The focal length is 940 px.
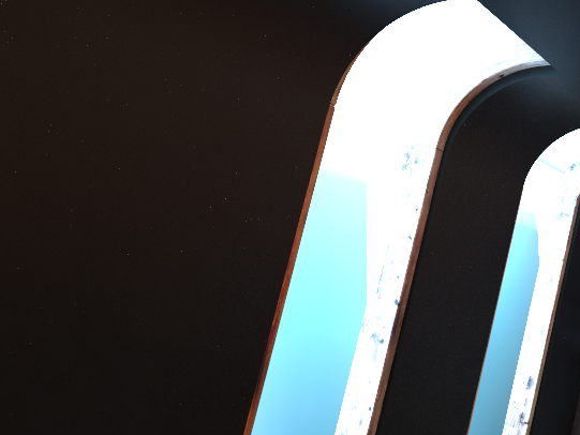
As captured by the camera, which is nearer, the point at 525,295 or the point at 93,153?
the point at 93,153

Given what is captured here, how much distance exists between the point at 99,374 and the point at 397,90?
523 cm

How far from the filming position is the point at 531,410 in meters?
8.25

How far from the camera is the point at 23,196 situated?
105 inches

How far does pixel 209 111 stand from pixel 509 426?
5.77 meters

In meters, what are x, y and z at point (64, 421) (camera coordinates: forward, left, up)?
(3.11, 0.71, -0.62)

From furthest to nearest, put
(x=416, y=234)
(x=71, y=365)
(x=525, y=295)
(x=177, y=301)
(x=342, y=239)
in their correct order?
(x=525, y=295), (x=342, y=239), (x=416, y=234), (x=177, y=301), (x=71, y=365)

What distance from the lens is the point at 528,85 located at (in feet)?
17.4

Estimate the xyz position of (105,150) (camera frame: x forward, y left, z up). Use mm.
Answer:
(2913, 570, 203)

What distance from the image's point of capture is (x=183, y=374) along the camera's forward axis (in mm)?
3625

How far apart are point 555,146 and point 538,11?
23.2 ft

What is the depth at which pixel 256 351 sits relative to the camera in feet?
13.3

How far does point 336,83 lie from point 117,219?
1.36m

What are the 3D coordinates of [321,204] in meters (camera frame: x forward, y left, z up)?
(6.66, -0.21, 0.10)

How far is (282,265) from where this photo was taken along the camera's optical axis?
4054mm

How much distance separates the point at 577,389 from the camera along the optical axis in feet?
31.3

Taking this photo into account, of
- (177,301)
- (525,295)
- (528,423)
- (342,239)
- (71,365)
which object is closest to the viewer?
(71,365)

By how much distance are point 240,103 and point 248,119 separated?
0.09 m

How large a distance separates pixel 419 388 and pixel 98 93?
353 centimetres

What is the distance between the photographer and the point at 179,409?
12.0 ft

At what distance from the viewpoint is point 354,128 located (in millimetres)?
7171

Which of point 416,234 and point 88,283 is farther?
point 416,234

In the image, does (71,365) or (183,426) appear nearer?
(71,365)
